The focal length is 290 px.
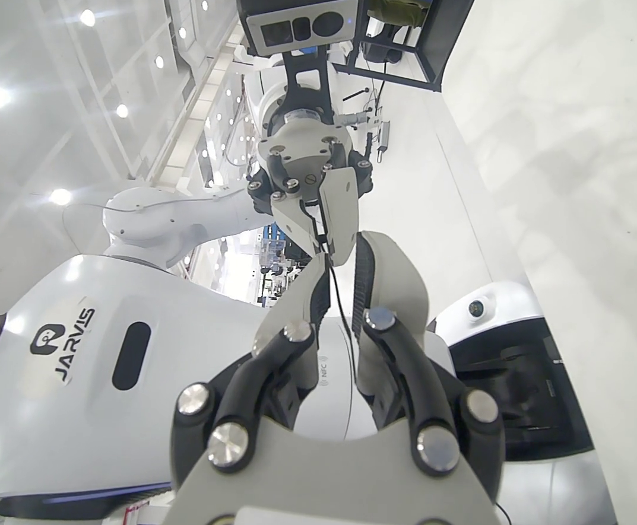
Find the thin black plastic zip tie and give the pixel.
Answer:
(338, 292)

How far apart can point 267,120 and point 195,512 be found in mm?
276

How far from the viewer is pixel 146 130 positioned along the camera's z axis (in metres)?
4.63

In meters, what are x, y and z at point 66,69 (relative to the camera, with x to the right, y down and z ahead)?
(-2.943, -2.250, 3.056)

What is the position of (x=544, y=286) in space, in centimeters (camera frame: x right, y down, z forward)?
(22.0, 2.3, 26.4)

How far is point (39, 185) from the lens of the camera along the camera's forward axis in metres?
3.11

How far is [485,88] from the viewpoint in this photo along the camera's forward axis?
36.8 cm

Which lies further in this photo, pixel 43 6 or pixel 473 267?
pixel 43 6

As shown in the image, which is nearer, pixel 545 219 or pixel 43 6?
pixel 545 219

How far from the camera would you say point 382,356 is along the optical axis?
0.266 feet

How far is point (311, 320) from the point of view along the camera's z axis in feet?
0.32

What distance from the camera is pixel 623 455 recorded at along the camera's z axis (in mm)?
181

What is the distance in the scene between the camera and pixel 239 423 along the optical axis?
6.2 centimetres

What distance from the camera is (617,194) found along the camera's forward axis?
19.9 centimetres

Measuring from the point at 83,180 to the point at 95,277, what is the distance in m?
4.53

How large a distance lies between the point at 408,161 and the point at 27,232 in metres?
4.15

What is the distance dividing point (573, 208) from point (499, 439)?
10.60 inches

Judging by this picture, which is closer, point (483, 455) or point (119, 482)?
point (483, 455)
